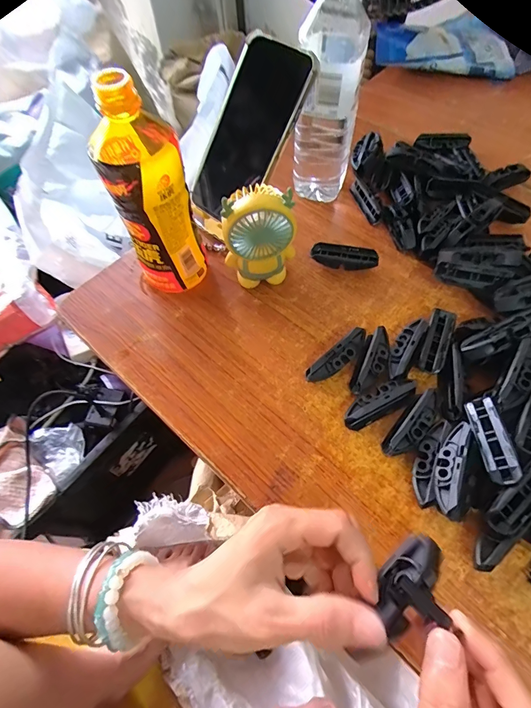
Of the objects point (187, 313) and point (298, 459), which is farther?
point (187, 313)

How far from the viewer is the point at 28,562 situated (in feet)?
0.813

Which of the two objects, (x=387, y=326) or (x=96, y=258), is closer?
(x=387, y=326)

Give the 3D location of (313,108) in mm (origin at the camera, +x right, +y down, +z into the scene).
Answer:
(50, -253, 378)

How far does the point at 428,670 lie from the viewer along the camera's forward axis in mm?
164

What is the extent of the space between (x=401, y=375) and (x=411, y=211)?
0.698 ft

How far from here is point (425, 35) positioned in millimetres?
571

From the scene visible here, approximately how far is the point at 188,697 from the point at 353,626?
34.0 centimetres

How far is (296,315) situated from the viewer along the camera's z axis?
381mm

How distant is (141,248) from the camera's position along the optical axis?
0.358 metres

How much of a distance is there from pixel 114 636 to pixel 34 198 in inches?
25.48

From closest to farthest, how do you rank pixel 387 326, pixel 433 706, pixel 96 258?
pixel 433 706 → pixel 387 326 → pixel 96 258

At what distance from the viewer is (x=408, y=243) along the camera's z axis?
0.407 meters

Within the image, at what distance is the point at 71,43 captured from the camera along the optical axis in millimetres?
897

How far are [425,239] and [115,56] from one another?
120.0 cm

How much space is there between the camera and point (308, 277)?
40.7 cm

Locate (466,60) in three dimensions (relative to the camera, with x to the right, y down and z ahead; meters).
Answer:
(0.319, -0.464, 0.578)

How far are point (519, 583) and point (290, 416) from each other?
203mm

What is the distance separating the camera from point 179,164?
301mm

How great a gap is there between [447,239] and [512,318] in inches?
4.75

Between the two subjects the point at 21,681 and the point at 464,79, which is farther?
the point at 464,79

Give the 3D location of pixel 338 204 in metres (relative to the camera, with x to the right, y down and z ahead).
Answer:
(0.093, -0.192, 0.469)

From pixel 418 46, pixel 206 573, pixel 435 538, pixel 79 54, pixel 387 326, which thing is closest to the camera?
pixel 206 573
